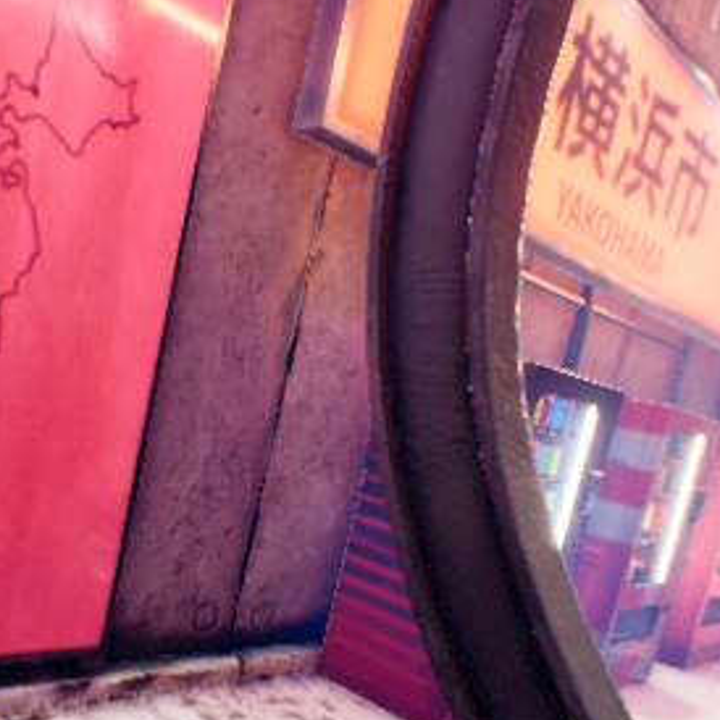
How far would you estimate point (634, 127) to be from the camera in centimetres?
658

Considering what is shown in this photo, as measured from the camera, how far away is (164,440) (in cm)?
400

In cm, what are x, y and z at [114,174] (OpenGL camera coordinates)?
(-102, 74, -345)

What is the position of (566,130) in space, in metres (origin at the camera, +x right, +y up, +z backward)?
(1.23, 1.39, -5.87)

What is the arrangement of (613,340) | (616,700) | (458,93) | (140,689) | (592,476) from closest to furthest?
(616,700)
(458,93)
(140,689)
(592,476)
(613,340)

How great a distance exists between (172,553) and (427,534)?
1.62 metres

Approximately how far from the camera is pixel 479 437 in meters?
2.98

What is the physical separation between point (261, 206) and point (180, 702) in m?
2.53

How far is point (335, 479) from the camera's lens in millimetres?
5064

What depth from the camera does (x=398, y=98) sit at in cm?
346

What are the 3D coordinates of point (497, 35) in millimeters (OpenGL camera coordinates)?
(451, 1121, -3325)

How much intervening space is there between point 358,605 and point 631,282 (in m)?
3.58

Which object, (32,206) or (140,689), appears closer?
(32,206)

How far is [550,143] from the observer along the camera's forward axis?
575 centimetres

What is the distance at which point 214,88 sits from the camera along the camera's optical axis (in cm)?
385

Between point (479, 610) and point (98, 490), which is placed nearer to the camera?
point (479, 610)

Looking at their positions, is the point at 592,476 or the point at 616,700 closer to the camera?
the point at 616,700

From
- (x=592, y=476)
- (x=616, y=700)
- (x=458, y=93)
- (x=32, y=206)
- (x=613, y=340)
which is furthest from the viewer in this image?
(x=613, y=340)

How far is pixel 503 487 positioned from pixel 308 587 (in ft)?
8.09

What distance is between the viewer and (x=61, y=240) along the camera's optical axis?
3290mm

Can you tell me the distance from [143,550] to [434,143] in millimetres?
2263

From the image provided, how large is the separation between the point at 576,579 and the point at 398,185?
3.64 meters

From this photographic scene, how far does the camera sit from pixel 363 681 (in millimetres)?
4727
